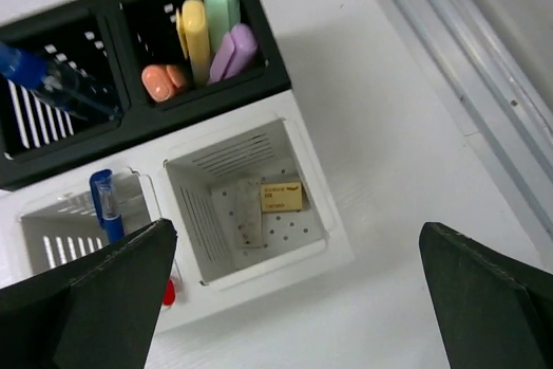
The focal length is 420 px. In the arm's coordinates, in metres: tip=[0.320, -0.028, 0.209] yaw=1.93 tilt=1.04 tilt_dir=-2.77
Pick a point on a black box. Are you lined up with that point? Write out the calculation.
Black box: pixel (116, 31)
Where the gripper would land if lowered vertically: (305, 242)
Gap right in the picture ≈ -0.115 m
Gap up in the picture ≈ 0.129 m
Picture right, in the arm's axes = (cos(yaw), sin(yaw)) = (cos(1.93), sin(1.93)) = (-0.352, 0.936)
Picture up, in the arm's axes = (-sin(yaw), cos(yaw)) = (-0.936, -0.352)
Move = gap right · picture right + gap up · picture up = -0.115 · (-0.352, 0.936) + 0.129 · (-0.936, -0.352) = (-0.080, -0.153) m
Goal = tip + move = (0.320, -0.028) + (-0.080, -0.153) = (0.240, -0.181) m
Distance to move = √((-0.080)² + (-0.153)²) = 0.173 m
Lined up (within 0.02 m)? 0.173 ≥ 0.02, so no
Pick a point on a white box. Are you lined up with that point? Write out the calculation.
White box: pixel (177, 177)
Where the gripper would land if lowered vertically: (305, 242)
Gap right in the picture ≈ -0.076 m
Gap up in the picture ≈ 0.038 m
Picture right, in the arm's axes = (cos(yaw), sin(yaw)) = (cos(1.93), sin(1.93)) = (-0.352, 0.936)
Picture up, in the arm's axes = (-sin(yaw), cos(yaw)) = (-0.936, -0.352)
Move = gap right · picture right + gap up · picture up = -0.076 · (-0.352, 0.936) + 0.038 · (-0.936, -0.352) = (-0.009, -0.085) m
Goal = tip + move = (0.320, -0.028) + (-0.009, -0.085) = (0.311, -0.113) m
Distance to move = √((-0.009)² + (-0.085)²) = 0.085 m
Lined up (within 0.02 m)? 0.085 ≥ 0.02, so no
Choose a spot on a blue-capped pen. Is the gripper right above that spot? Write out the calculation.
Blue-capped pen: pixel (102, 190)
Where the gripper would land if lowered vertically: (305, 242)
Gap right in the picture ≈ -0.111 m
Gap up in the picture ≈ 0.027 m
Picture right, in the arm's axes = (cos(yaw), sin(yaw)) = (cos(1.93), sin(1.93)) = (-0.352, 0.936)
Picture up, in the arm's axes = (-sin(yaw), cos(yaw)) = (-0.936, -0.352)
Move = gap right · picture right + gap up · picture up = -0.111 · (-0.352, 0.936) + 0.027 · (-0.936, -0.352) = (0.014, -0.113) m
Goal = tip + move = (0.320, -0.028) + (0.014, -0.113) = (0.334, -0.141) m
Distance to move = √(0.014² + (-0.113)²) = 0.114 m
Lined up (within 0.02 m)? 0.114 ≥ 0.02, so no
